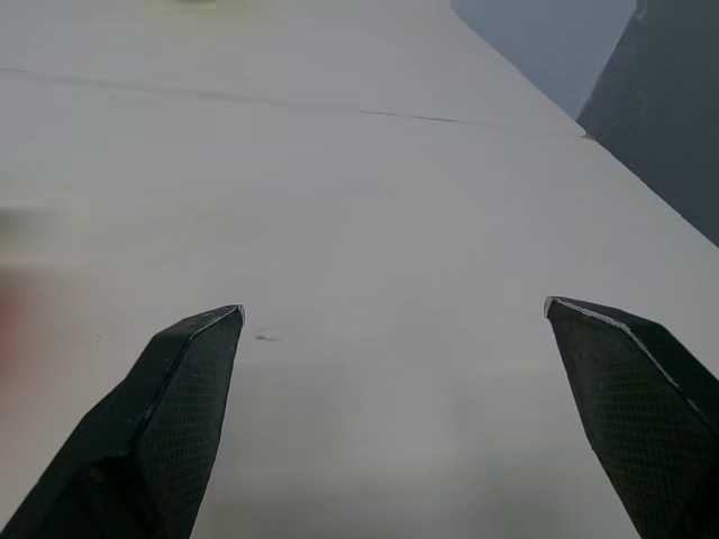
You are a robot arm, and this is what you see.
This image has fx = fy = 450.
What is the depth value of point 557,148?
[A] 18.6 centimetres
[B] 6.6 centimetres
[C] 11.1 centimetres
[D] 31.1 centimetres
D
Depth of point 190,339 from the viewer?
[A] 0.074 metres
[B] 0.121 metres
A
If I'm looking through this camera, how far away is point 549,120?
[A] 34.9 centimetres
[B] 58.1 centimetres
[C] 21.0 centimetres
A
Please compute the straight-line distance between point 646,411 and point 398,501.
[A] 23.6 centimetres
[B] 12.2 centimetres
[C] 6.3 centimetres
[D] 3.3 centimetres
C
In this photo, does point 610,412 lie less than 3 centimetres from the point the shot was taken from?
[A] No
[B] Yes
A
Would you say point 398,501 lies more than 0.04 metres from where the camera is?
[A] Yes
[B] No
A
